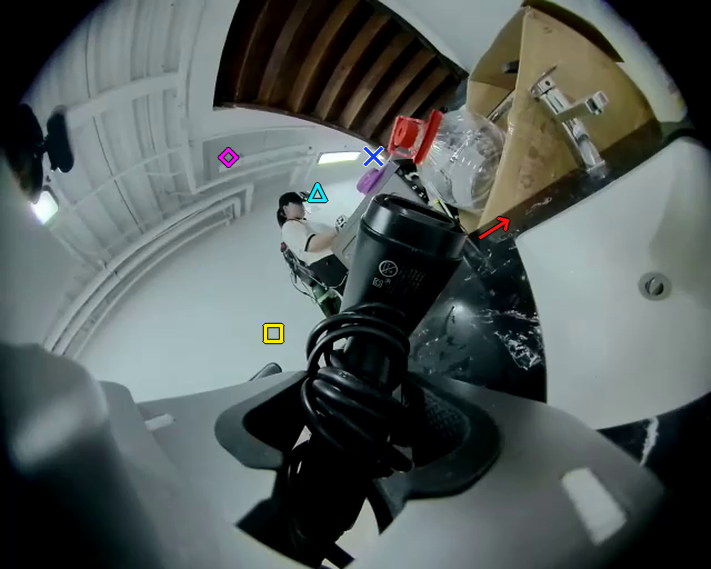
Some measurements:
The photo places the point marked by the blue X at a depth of three hundred fifty-six centimetres.
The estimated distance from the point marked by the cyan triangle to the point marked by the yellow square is two hundred twenty-eight centimetres.
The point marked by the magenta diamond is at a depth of one hundred twenty-five centimetres.
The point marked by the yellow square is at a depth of one hundred sixty-two centimetres.
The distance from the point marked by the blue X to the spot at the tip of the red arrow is four hundred fifty-three centimetres.
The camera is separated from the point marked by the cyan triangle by two hundred fifty-seven centimetres.
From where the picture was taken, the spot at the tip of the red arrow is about twenty-six centimetres away.
